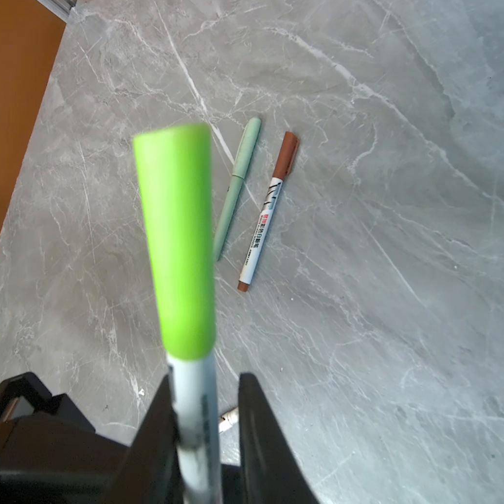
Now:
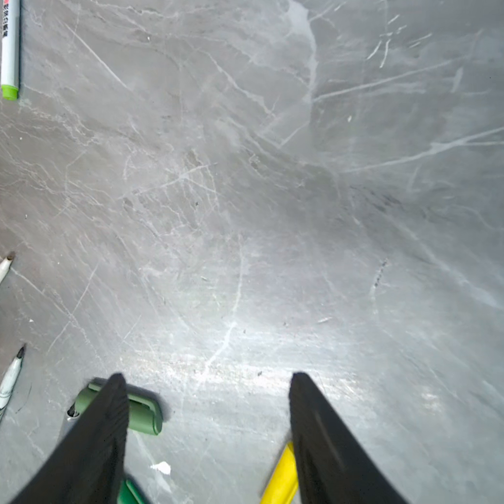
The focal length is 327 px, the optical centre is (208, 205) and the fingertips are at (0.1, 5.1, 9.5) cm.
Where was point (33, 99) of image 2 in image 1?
[312, 271]
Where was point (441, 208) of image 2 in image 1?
out of view
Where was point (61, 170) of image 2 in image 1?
[328, 345]
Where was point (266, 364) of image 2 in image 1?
out of view
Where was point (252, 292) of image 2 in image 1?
out of view
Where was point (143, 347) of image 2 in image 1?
out of view
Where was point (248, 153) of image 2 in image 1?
out of view
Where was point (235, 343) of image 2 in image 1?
out of view
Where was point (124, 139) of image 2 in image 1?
[409, 349]
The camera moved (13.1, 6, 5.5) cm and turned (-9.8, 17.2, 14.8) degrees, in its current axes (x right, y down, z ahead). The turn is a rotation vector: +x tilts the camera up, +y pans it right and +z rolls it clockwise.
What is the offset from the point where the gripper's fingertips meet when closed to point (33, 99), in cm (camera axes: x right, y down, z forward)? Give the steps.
Same point in image 1: (312, 271)
Lens distortion: small
Corrected for the turn = (312, 271) rotated by (9.8, -17.2, -14.8) degrees = (216, 198)
Parallax in x = 216 − 33 = 183 px
Pixels from centre = 216 − 208 = 8 px
Depth = (focal length × move right − pixels from centre × move ahead) ÷ parallax = (327 × 13.1 − 8 × 5.5) ÷ 183 = (4283.7 − 44) ÷ 183 = 4239.7 ÷ 183 = 23.2 cm
Right of the camera ≈ -12.4 cm
Down from the camera ≈ -7.0 cm
From the fingertips = (right, down, depth) − fingertips = (-12.4, -7.0, 23.2) − (0.1, 5.1, 9.5) = (-12.5, -12.1, 13.7) cm
Is that point where the fingertips would close? no
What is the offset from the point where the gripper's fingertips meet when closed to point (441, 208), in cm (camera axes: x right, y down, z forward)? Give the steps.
Same point in image 1: out of view, so can't triangulate
Depth by eye ≈ 15.8 cm
Right of the camera = (x − centre x) × depth ÷ focal length = (441 − 208) × 15.8 ÷ 327 = 11.3 cm
Down from the camera = (y − centre y) × depth ÷ focal length = (208 − 205) × 15.8 ÷ 327 = 0.1 cm
From the fingertips = (right, down, depth) − fingertips = (11.3, 0.1, 15.8) − (0.1, 5.1, 9.5) = (11.2, -5.0, 6.3) cm
Is that point where the fingertips would close? no
